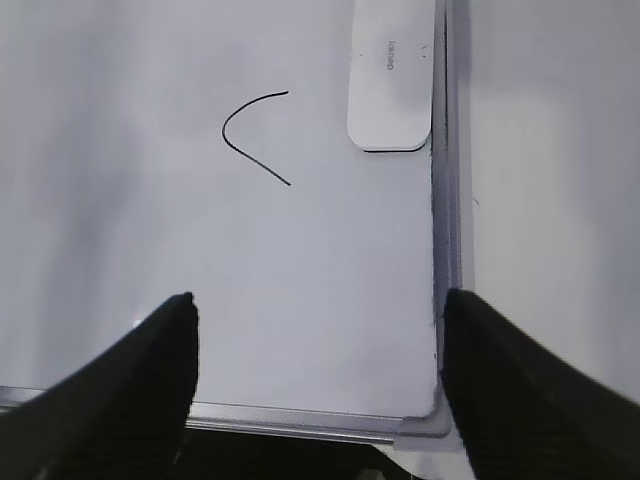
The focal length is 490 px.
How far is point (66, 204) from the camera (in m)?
0.445
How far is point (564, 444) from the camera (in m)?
0.065
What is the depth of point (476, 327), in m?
0.097
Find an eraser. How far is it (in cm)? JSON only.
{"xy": [393, 74], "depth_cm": 36.8}
